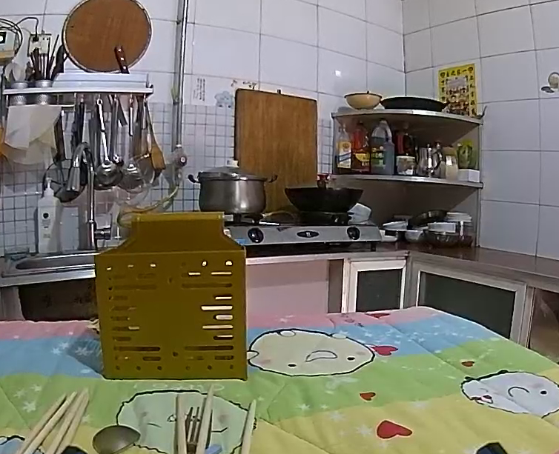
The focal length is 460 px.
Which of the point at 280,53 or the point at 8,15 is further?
the point at 280,53

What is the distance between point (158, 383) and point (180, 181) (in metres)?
1.508

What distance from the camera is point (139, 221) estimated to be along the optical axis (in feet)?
1.632

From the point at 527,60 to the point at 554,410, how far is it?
6.725 ft

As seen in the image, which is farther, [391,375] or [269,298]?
[269,298]

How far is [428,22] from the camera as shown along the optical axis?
7.746ft

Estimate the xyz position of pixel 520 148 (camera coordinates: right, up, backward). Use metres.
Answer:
(1.112, 0.411, -1.918)

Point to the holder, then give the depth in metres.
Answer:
(171, 309), 0.433 metres

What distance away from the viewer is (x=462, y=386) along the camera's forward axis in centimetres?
37.9

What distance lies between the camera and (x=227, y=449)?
0.295 m

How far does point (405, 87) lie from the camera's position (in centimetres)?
254.5

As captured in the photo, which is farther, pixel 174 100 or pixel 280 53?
pixel 280 53

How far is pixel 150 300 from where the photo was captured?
0.430 metres

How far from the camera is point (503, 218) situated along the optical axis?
2006 mm

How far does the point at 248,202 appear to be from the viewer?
160.8cm

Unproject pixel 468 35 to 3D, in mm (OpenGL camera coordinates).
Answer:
(979, 1058, -2133)

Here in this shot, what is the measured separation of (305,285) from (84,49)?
4.183 ft

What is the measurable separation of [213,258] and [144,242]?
0.110m
